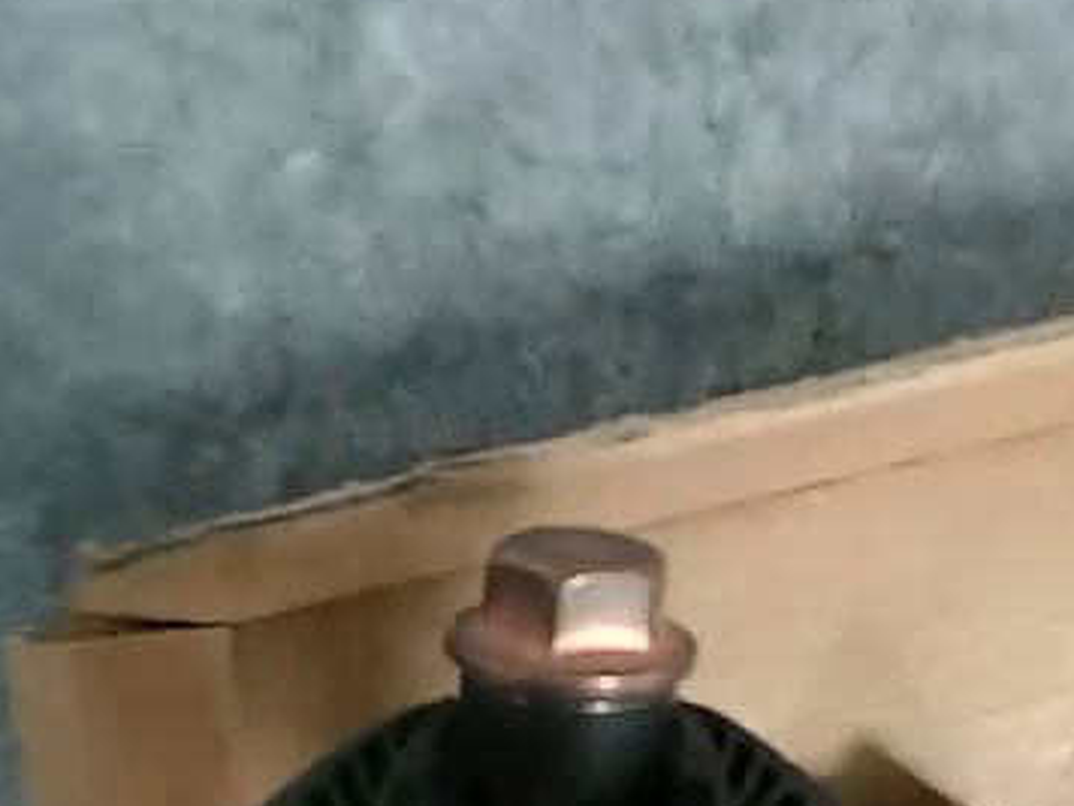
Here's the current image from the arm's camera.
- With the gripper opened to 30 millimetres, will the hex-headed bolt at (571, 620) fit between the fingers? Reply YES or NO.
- YES
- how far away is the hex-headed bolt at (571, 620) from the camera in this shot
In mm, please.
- In camera coordinates, the hex-headed bolt at (571, 620) has a depth of 109 millimetres.
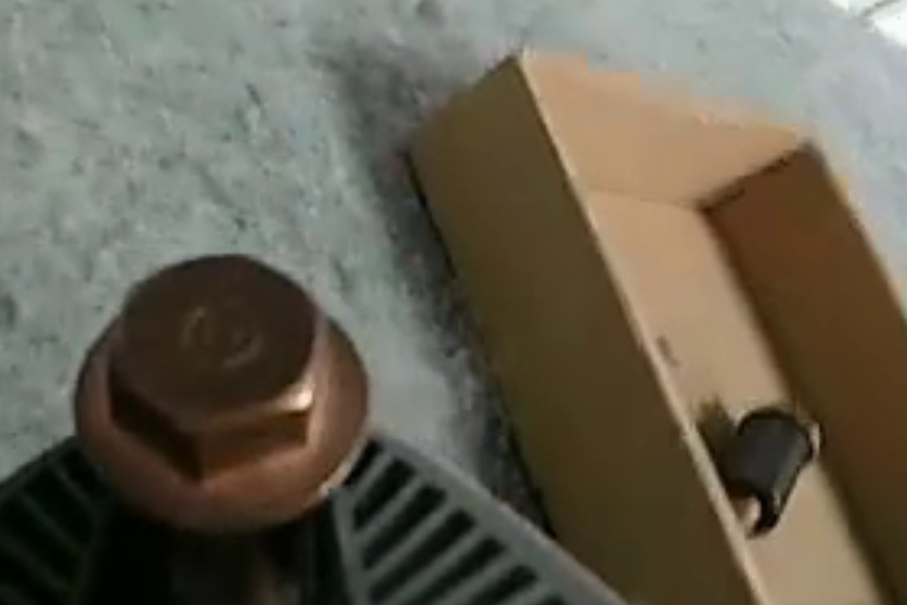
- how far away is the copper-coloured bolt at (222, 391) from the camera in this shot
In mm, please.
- In camera coordinates, the copper-coloured bolt at (222, 391) has a depth of 107 millimetres.
